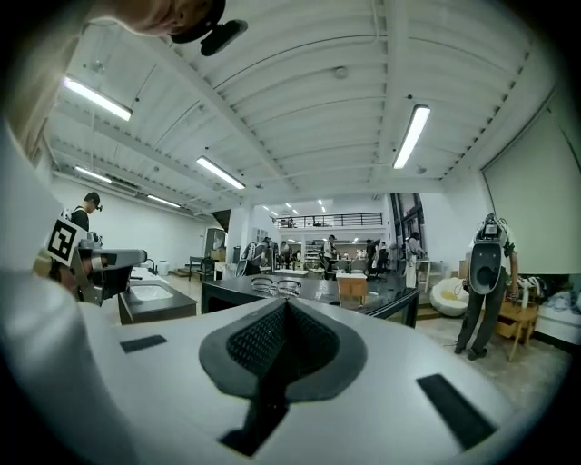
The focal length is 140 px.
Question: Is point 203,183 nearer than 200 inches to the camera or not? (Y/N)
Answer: Y

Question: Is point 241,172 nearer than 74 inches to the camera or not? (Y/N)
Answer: N

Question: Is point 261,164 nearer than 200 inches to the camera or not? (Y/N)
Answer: Y

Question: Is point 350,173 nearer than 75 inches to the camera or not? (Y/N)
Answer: N

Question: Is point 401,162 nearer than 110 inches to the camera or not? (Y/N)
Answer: Y

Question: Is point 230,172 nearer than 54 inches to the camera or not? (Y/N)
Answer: N

